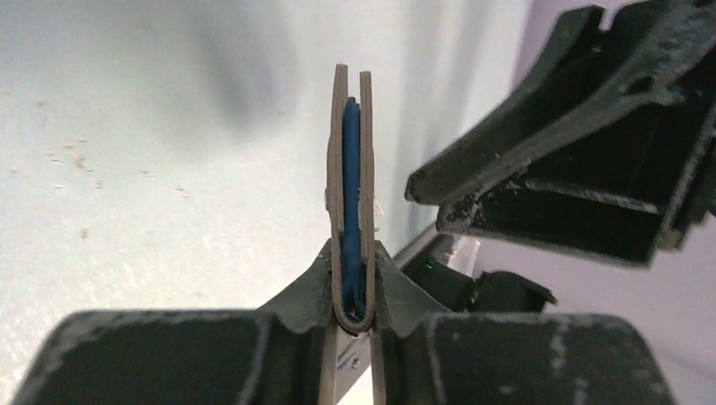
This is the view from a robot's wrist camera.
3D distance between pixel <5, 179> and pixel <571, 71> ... 21.7 cm
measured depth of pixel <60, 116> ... 12.1 cm
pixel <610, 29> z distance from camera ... 16.1 cm
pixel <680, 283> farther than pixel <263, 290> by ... 32.3 cm
